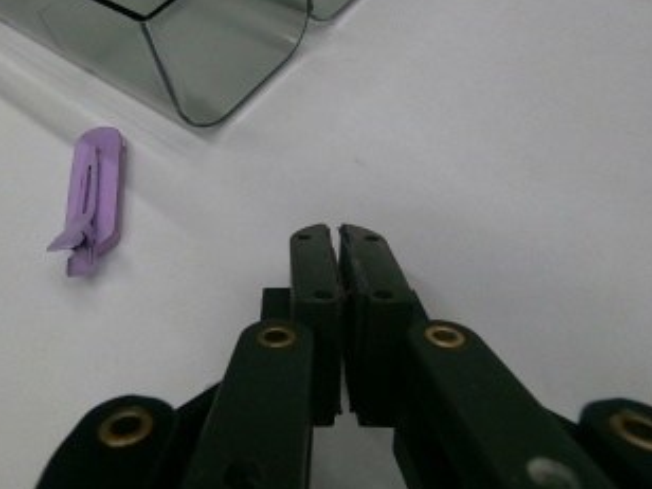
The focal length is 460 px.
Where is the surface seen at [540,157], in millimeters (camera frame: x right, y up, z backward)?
(61, 25, -135)

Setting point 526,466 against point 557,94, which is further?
point 557,94

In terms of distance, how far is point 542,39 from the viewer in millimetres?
160

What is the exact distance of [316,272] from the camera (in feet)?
0.276

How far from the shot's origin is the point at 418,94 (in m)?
0.150

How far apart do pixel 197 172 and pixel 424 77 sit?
0.261 ft

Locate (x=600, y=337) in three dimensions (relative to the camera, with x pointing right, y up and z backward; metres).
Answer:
(0.063, -0.022, -0.110)

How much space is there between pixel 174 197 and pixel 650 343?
4.98 inches

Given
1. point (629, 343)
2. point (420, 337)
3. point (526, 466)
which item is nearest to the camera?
point (526, 466)

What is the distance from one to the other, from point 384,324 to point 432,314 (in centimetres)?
4.2

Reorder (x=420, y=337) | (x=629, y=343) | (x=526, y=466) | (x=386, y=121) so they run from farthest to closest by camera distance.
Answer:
(x=386, y=121)
(x=629, y=343)
(x=420, y=337)
(x=526, y=466)

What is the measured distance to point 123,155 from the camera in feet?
0.461

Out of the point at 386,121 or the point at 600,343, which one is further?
the point at 386,121

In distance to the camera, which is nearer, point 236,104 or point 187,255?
point 187,255

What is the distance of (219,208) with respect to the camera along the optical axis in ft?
0.430

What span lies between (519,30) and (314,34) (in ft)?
0.232

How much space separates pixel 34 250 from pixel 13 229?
1.2 cm

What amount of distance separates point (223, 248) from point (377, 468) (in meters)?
0.067

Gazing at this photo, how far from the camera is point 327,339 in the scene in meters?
0.076

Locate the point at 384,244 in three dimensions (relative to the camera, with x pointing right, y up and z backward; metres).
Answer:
(0.011, 0.000, -0.093)

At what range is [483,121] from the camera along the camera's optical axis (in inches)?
5.63

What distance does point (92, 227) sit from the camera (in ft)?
0.400

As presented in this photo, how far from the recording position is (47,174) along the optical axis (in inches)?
5.52
